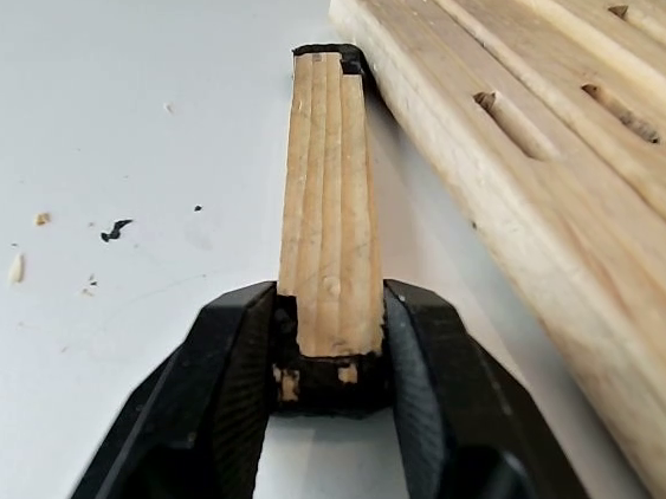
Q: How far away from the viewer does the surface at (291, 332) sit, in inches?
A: 3.2 inches
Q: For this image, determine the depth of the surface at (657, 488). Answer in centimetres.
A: 6.6 centimetres
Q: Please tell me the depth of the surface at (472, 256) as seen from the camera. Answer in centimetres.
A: 10.4 centimetres
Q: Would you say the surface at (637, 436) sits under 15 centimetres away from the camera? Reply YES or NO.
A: YES
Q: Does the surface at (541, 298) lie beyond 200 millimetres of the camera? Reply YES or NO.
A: NO
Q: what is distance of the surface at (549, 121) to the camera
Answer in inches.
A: 4.2 inches
